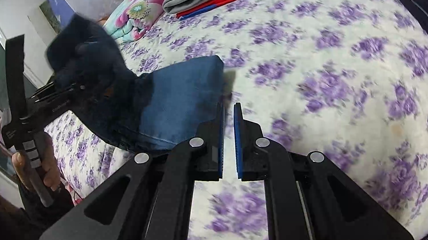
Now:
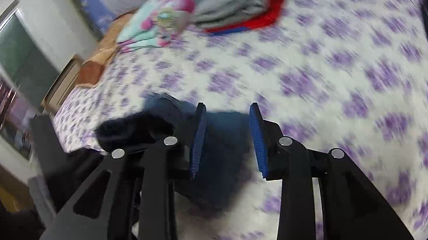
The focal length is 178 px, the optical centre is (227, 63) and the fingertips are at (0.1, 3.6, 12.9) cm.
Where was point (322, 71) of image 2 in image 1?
[289, 20]
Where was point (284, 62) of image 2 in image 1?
[252, 21]
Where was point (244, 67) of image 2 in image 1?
[216, 33]
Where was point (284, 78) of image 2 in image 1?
[254, 32]
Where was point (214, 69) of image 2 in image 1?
[188, 42]
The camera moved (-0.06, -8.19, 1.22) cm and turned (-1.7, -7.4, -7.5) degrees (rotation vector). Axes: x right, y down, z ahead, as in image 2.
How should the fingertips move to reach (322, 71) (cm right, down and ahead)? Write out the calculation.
In image 1: (289, 20)
Lens distortion: too large to triangulate
Depth ~ 26.6 cm
Right of the camera ~ 15.9 cm
Down from the camera ~ 1.2 cm
Offset = (right, down, depth) - fingertips = (15.9, 1.2, 26.6) - (0.1, 3.6, 12.9) = (15.8, -2.4, 13.7) cm
Between the fingers? no
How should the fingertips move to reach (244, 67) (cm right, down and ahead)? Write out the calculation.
In image 1: (216, 33)
Lens distortion: small
Corrected for the turn = (216, 33) rotated by (1.7, 7.4, 7.5) degrees = (243, 28)
Parallax in y = 28 - 67 = -39 px
Pixels from centre = 28 - 63 = -35 px
Depth = (focal length * move down - pixels from centre * move ahead) / parallax = (178 * (-8.19) - (-35) * 1.22) / (-39) = (-1457.82 - (-42.7)) / (-39) = -1415.12 / (-39) = 36.3 cm
Right of the camera = (x - centre x) * depth / focal length = (244 - 227) * 36.3 / 178 = 3.5 cm
Down from the camera = (y - centre y) * depth / focal length = (67 - 63) * 36.3 / 178 = 0.8 cm
Offset = (right, down, depth) - fingertips = (3.5, 0.8, 36.3) - (0.1, 3.6, 12.9) = (3.4, -2.8, 23.4) cm
Between the fingers? no
